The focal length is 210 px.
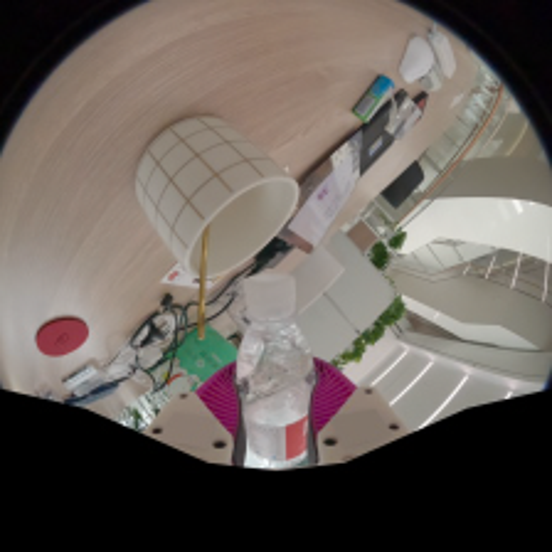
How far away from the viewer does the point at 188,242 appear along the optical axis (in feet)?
0.334

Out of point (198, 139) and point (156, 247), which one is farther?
point (156, 247)

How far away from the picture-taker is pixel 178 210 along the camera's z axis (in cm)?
10.0

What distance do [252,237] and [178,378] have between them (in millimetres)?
485

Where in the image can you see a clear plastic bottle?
(274, 390)

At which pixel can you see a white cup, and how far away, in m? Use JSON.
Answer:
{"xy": [210, 183], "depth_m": 0.095}

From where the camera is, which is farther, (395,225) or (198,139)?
(395,225)

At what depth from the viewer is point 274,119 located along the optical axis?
162 mm

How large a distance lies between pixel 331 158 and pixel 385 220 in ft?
11.262

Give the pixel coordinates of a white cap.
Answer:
(264, 296)

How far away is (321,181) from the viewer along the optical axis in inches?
12.16

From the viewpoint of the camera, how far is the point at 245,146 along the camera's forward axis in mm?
108

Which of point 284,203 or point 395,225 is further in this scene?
point 395,225

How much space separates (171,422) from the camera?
0.217ft

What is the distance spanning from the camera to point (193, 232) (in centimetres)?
9.9

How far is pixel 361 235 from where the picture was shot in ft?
9.626

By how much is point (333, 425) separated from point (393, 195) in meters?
1.594

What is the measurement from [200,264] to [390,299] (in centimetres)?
306.3

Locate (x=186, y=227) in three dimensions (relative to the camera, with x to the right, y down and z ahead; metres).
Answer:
(-0.046, -0.024, 0.100)

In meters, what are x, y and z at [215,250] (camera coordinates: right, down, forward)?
(-0.044, -0.018, 0.148)
